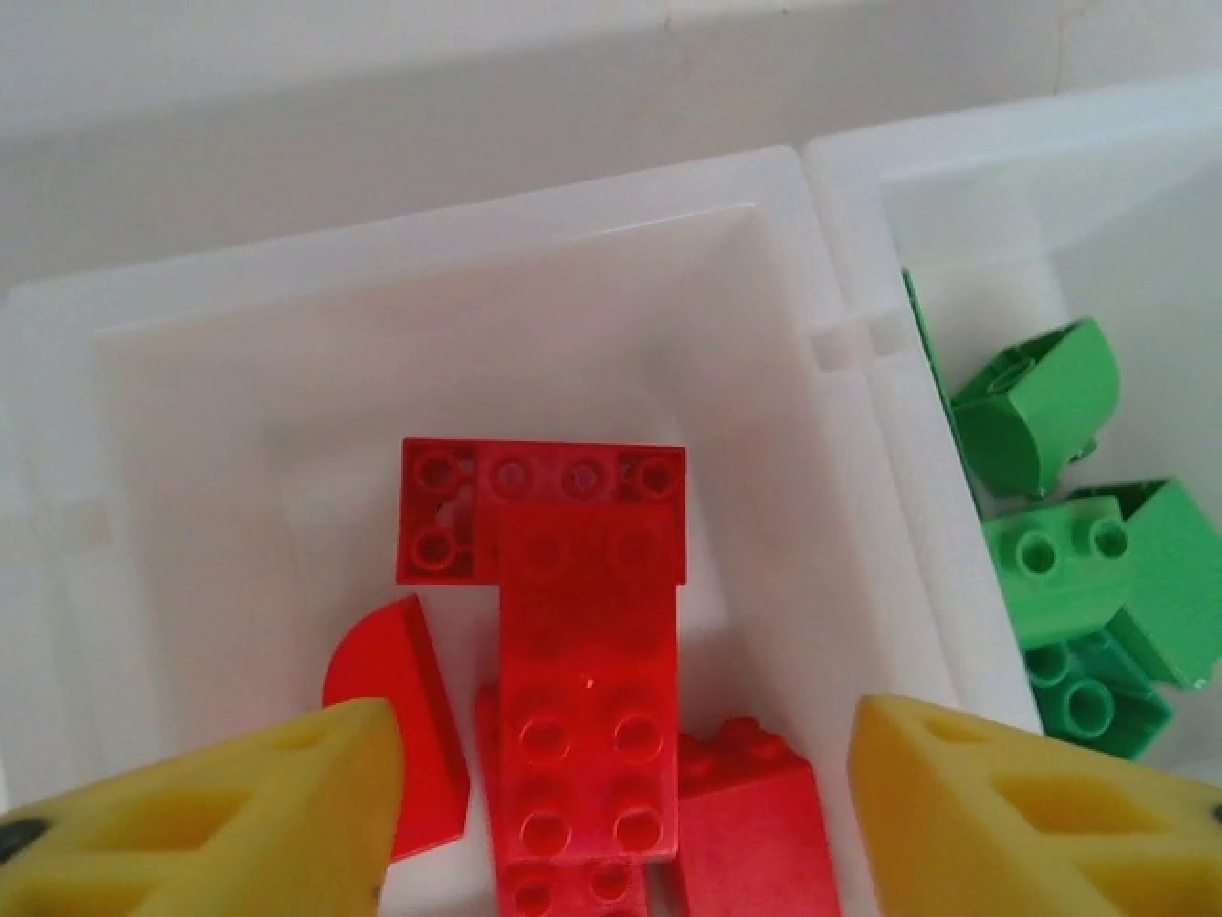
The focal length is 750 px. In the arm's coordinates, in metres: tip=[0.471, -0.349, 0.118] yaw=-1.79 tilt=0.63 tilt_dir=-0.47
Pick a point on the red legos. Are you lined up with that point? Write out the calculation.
Red legos: at (573, 631)
Spot straight below the gripper: (585, 692)
Offset right in the image ≈ -0.001 m
Offset up in the image ≈ 0.010 m
Image right, in the arm's axes = (cos(yaw), sin(yaw)) = (cos(-1.79), sin(-1.79)) = (-0.217, -0.976)
Image up, in the arm's axes = (-sin(yaw), cos(yaw)) = (0.976, -0.217)
Move = offset right × image right + offset up × image up = -0.001 × (-0.217, -0.976) + 0.010 × (0.976, -0.217) = (0.010, -0.001) m
Goal = tip + move = (0.471, -0.349) + (0.010, -0.001) = (0.481, -0.350) m
Length of the move = √(0.010² + (-0.001)²) = 0.010 m
Lined up (within 0.02 m)? 0.010 < 0.02, so yes
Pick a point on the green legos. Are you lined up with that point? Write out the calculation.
Green legos: at (1072, 556)
Spot straight below the gripper: (585, 692)
Offset right in the image ≈ 0.094 m
Offset up in the image ≈ 0.022 m
Image right, in the arm's axes = (cos(yaw), sin(yaw)) = (cos(-1.79), sin(-1.79)) = (-0.217, -0.976)
Image up, in the arm's axes = (-sin(yaw), cos(yaw)) = (0.976, -0.217)
Move = offset right × image right + offset up × image up = 0.094 × (-0.217, -0.976) + 0.022 × (0.976, -0.217) = (0.001, -0.097) m
Goal = tip + move = (0.471, -0.349) + (0.001, -0.097) = (0.472, -0.446) m
Length of the move = √(0.001² + (-0.097)²) = 0.097 m
Lined up (within 0.02 m)? 0.097 ≥ 0.02, so no
